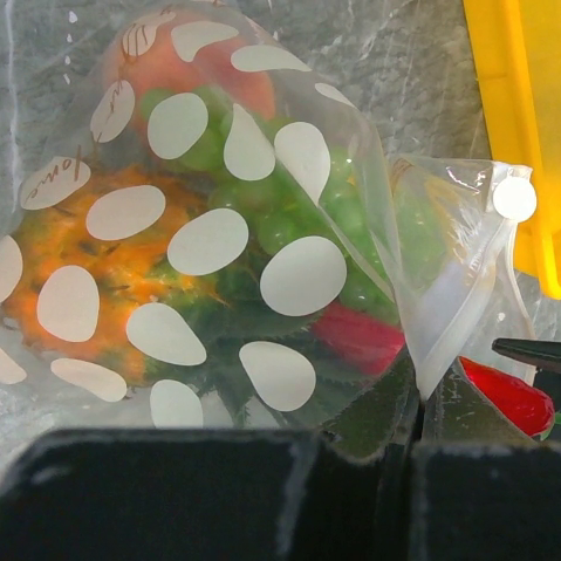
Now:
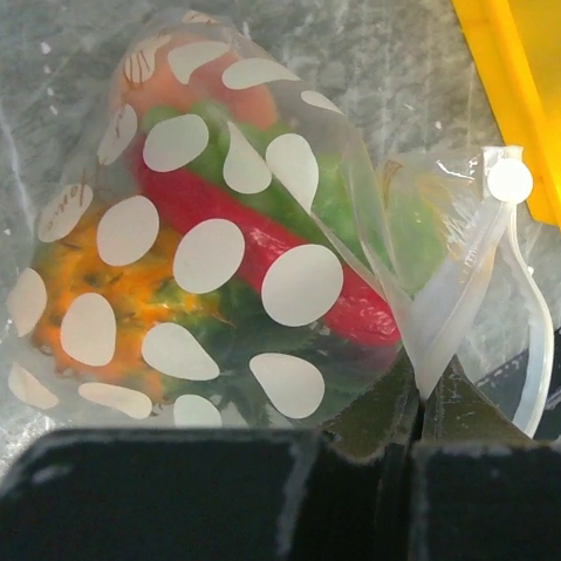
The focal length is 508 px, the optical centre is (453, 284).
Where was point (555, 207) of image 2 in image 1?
[538, 259]
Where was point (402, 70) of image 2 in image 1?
[415, 105]
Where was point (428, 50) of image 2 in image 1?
[442, 91]
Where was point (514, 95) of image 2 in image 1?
[518, 148]
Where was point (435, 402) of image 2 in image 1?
on the gripper
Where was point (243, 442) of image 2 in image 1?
on the gripper
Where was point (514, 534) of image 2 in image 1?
on the gripper
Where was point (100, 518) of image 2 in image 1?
on the gripper
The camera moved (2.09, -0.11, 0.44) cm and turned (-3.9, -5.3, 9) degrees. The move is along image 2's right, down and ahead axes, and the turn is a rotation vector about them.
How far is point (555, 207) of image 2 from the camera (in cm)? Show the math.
Match in image 1: (538, 259)
Lens distortion: small
Corrected for the turn = (538, 259) rotated by (3.9, 5.3, -9) degrees = (580, 206)
Parallax in x = 580 - 555 = 25 px
Pixels from centre = 580 - 453 = 127 px
Depth = (focal length · move right - pixels from centre · move ahead) / parallax = (508 · 2.09 - 127 · 0.44) / 25 = (1061.72 - 55.88) / 25 = 1005.84 / 25 = 40.2 cm
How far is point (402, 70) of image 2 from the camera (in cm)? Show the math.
Match in image 1: (415, 105)
Lens distortion: small
Corrected for the turn = (415, 105) rotated by (3.9, 5.3, -9) degrees = (431, 71)
Parallax in x = 431 - 402 = 29 px
Pixels from centre = 431 - 453 = -22 px
Depth = (focal length · move right - pixels from centre · move ahead) / parallax = (508 · 2.09 - (-22) · 0.44) / 29 = (1061.72 - (-9.68)) / 29 = 1071.4 / 29 = 36.9 cm
